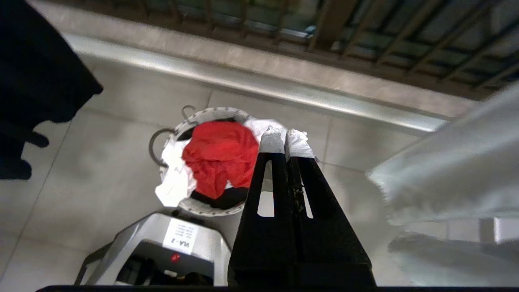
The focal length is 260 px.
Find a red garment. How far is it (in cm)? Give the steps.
Location: (220, 151)
Endpoints: (210, 122), (231, 183)
Span in the image = sqrt((231 - 210)^2 + (183 - 122)^2) = 65 px
Physical span: about 21.0 cm
Depth = focal length * physical span / span in the image = 260 * 21.0 / 65 = 84.0 cm
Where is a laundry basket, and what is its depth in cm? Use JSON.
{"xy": [213, 114], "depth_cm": 91.8}
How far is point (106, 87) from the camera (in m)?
1.269
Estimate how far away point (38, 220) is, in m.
1.110
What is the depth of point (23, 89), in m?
0.556
